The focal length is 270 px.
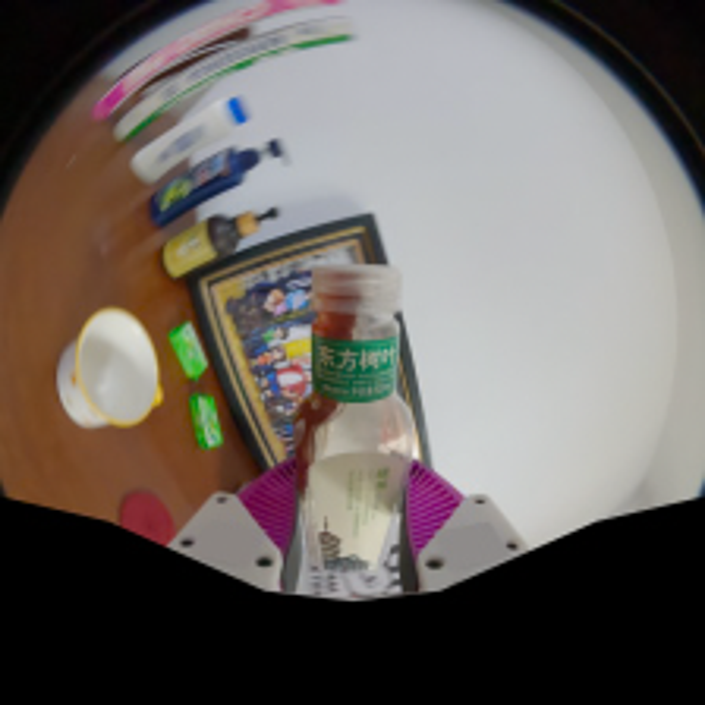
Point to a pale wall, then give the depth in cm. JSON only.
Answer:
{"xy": [536, 253], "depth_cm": 48.9}

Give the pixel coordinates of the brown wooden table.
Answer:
[80, 237]

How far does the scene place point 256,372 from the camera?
0.462 metres

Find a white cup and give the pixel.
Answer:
[108,369]

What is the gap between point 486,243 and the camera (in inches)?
19.08

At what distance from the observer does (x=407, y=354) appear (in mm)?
476

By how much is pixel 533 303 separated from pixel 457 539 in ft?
1.985

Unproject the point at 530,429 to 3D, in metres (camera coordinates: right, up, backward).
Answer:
(0.468, -0.209, -0.598)

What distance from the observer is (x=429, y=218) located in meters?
0.472

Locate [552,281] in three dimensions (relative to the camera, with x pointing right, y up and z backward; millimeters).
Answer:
(465, 163, -505)

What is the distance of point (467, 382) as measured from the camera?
0.557 m

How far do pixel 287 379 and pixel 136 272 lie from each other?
0.312 metres

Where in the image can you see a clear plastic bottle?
(357, 394)

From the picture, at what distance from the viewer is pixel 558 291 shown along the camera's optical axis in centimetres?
51.0

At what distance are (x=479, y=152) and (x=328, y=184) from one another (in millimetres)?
344

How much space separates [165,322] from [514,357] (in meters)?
0.677

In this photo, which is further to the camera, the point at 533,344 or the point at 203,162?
the point at 533,344

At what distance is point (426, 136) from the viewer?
0.423 meters

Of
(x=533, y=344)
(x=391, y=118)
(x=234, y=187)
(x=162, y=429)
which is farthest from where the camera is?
(x=533, y=344)

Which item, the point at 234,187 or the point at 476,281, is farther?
the point at 476,281

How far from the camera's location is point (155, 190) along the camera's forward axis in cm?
31.2

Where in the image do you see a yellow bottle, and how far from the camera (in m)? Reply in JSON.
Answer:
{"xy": [196, 243], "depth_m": 0.327}
